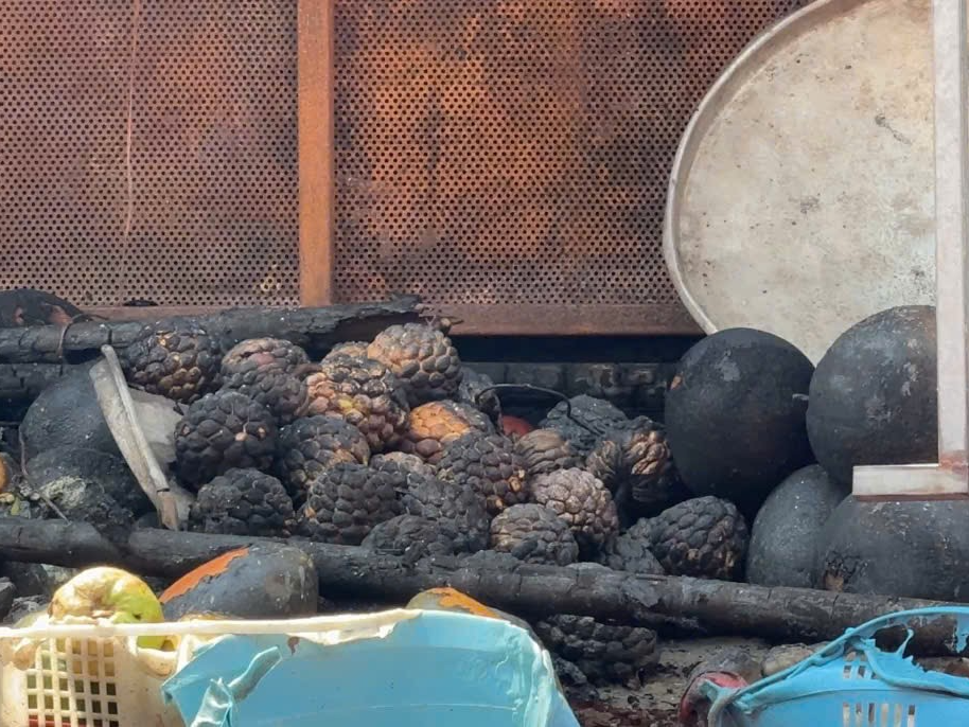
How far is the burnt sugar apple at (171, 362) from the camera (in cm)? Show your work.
Opposite edges: (124, 349), (212, 379)
Physical size ≈ 30.2 cm
Size in pixels = √((212 − 124)² + (379 − 349)²) = 93 px
Focal length ≈ 1620 px
Depth = focal length × physical size ÷ size in pixels = 1620 × 30.2 ÷ 93 = 526.1 cm
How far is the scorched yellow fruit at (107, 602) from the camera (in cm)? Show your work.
Opposite edges: (48, 604), (166, 639)
Physical size ≈ 25.0 cm
Size in pixels = √((166 − 48)² + (639 − 604)²) = 123 px
Depth = focal length × physical size ÷ size in pixels = 1620 × 25.0 ÷ 123 = 329.3 cm
